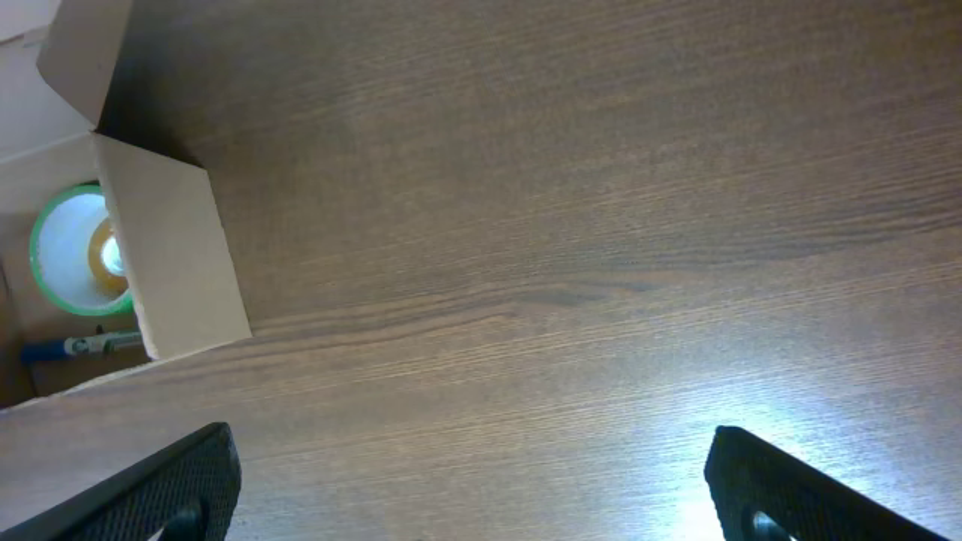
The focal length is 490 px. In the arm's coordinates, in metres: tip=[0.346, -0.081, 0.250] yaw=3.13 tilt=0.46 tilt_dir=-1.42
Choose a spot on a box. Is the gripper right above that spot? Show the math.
Box: at (62, 35)
Going straight down, the gripper lands at: (506, 325)
Gap right in the picture ≈ -0.256 m
Gap up in the picture ≈ 0.172 m
Picture right, in the arm's axes = (cos(yaw), sin(yaw)) = (cos(3.13), sin(3.13)) = (-1.000, 0.012)
Picture up, in the arm's axes = (-sin(yaw), cos(yaw)) = (-0.012, -1.000)
Move = gap right × picture right + gap up × picture up = -0.256 × (-1.000, 0.012) + 0.172 × (-0.012, -1.000) = (0.254, -0.175) m
New position = tip + move = (0.346, -0.081) + (0.254, -0.175) = (0.600, -0.256) m
Distance to move = √(0.254² + (-0.175)²) = 0.308 m
Lined up (within 0.02 m)? 0.308 ≥ 0.02, so no
